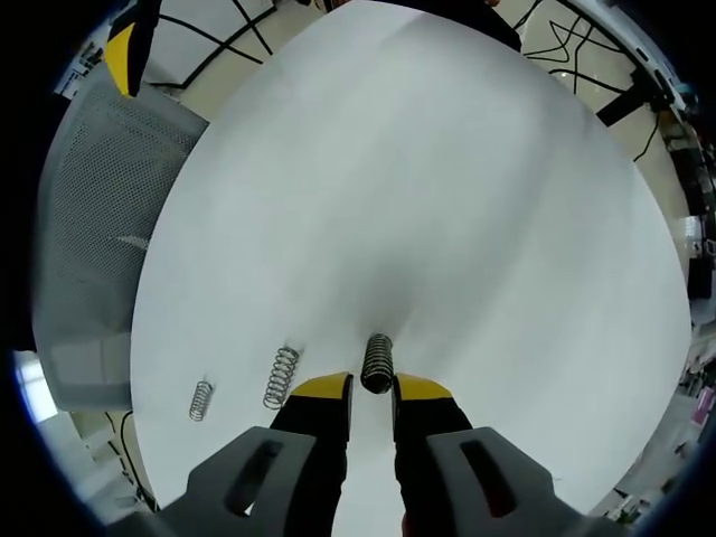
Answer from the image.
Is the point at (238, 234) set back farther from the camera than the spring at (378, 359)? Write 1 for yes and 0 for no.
1
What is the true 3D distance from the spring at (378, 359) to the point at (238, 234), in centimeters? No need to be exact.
13 centimeters
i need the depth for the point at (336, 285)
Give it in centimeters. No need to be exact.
16 centimeters
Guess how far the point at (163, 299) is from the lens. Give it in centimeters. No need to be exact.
16 centimeters
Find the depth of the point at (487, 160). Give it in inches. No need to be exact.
6 inches
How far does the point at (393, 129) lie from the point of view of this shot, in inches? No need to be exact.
6 inches
